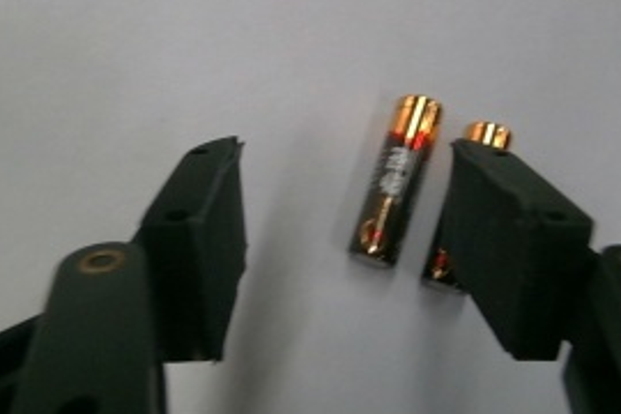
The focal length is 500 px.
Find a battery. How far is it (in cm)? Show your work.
Location: (410, 139)
Endpoints: (370, 260), (423, 96)
Apparent span = √((423 - 370)² + (260 - 96)²) = 172 px
Real span ≈ 5.0 cm
Depth = focal length · real span / apparent span = 500 · 5.0 / 172 = 14.5 cm
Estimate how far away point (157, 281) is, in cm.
8.1
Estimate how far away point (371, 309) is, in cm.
13.8
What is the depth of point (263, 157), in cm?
14.3
